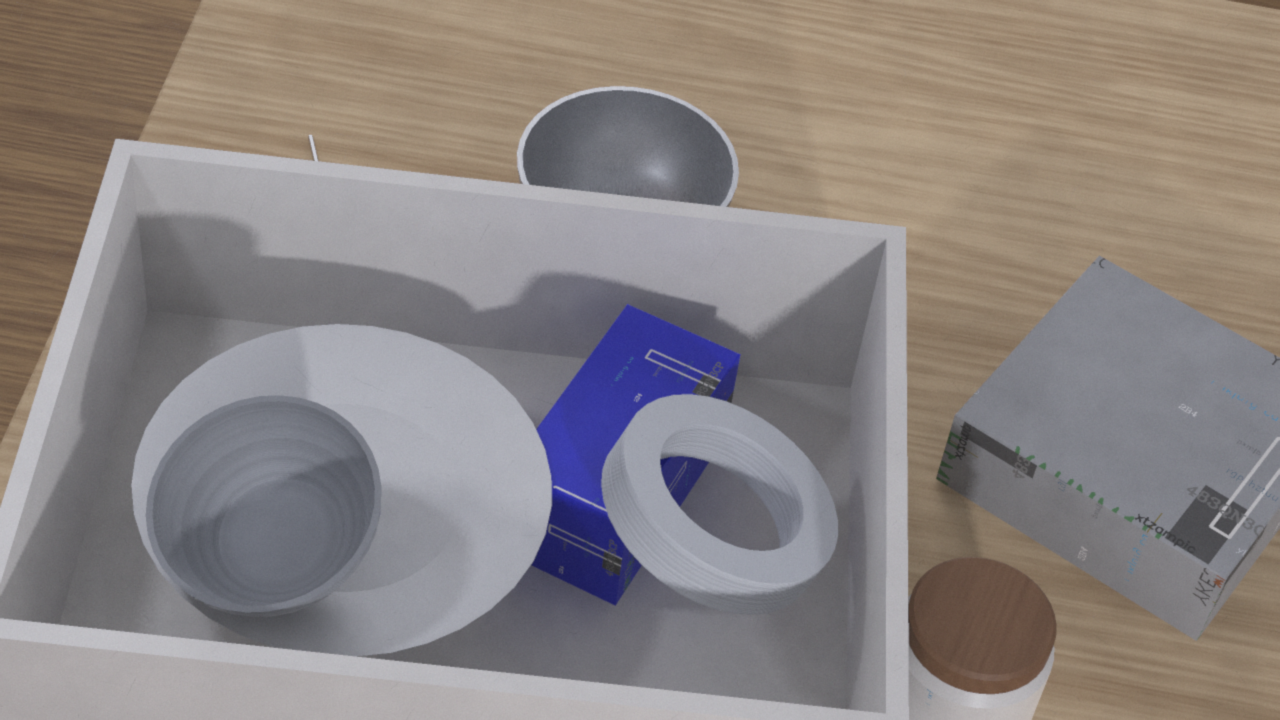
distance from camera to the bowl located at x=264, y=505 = 1.1 m
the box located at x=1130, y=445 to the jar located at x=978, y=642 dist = 0.2 m
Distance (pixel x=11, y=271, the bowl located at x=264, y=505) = 1.2 m
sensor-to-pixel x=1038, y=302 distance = 1.3 m
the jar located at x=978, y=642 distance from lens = 1.1 m
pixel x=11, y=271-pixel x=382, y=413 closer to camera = pixel x=382, y=413
